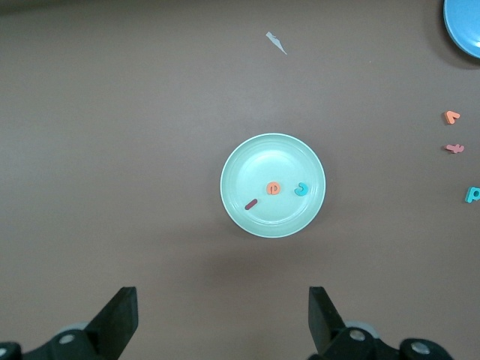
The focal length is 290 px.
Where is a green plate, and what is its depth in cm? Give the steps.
Pixel: (279, 159)
Opposite edges: (220, 185), (325, 185)
Apparent size = 325 - 220 = 105 px
Actual size: about 19.5 cm
Depth = focal length * actual size / apparent size = 290 * 19.5 / 105 = 53.9 cm
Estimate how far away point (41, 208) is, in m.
0.579
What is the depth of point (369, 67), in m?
0.551
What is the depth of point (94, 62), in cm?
55.6
